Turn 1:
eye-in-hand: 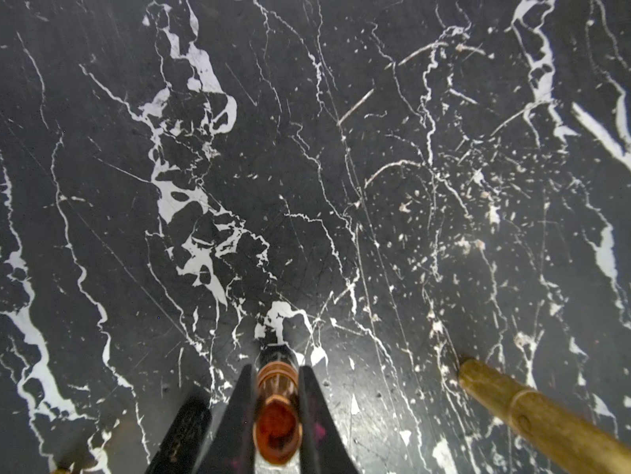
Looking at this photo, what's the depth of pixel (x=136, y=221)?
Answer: approximately 13.2 cm
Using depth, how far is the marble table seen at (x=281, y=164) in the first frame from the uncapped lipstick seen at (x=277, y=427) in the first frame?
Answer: approximately 11.3 cm
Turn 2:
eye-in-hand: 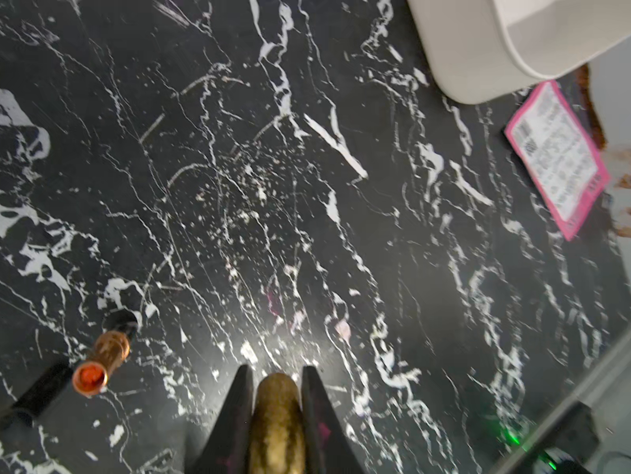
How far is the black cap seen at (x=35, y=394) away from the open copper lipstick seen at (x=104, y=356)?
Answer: approximately 6.4 cm
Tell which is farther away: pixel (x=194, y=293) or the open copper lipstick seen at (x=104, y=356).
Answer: pixel (x=194, y=293)
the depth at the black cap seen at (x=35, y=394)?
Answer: approximately 14.5 cm
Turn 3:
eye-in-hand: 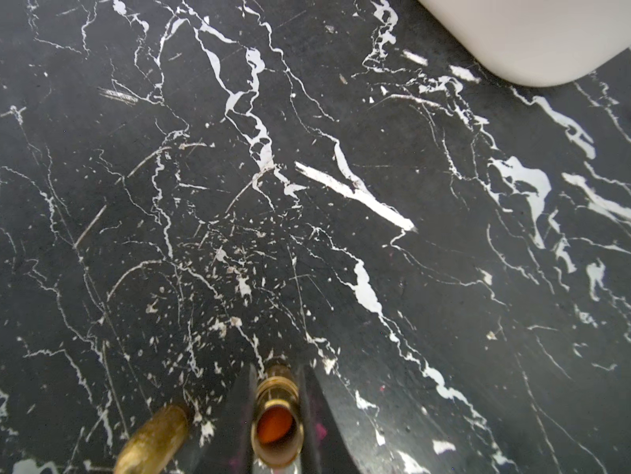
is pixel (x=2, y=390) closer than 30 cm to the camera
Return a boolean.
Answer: true
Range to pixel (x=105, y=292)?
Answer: approximately 13.3 cm
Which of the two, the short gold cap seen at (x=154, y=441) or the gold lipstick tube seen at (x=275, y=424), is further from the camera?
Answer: the short gold cap
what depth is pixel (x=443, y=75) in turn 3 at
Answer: approximately 19.5 cm
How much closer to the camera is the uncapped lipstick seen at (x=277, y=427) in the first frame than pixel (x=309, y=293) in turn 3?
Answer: 6.9 cm
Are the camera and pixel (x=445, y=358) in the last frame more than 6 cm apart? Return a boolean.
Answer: true
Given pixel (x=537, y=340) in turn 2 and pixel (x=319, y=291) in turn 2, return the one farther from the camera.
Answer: pixel (x=537, y=340) in turn 2
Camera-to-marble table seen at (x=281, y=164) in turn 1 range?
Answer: approximately 14.5 cm
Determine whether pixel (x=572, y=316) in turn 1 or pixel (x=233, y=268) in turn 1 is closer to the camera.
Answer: pixel (x=233, y=268) in turn 1
